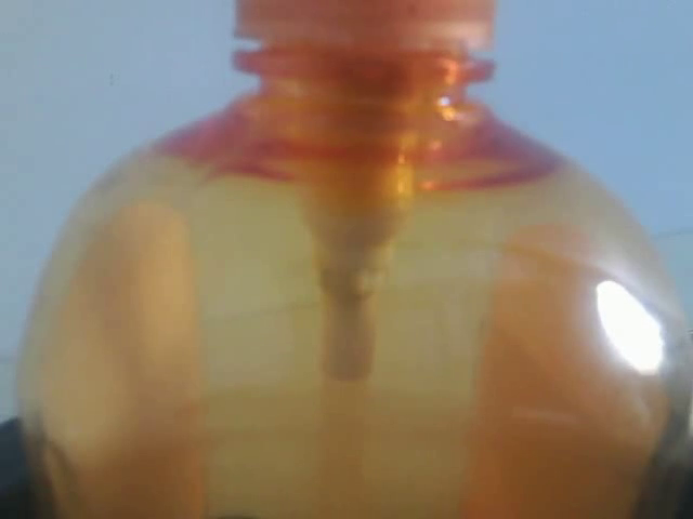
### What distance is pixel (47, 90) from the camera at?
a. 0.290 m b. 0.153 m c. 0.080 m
a

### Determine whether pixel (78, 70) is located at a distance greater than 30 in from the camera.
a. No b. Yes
a

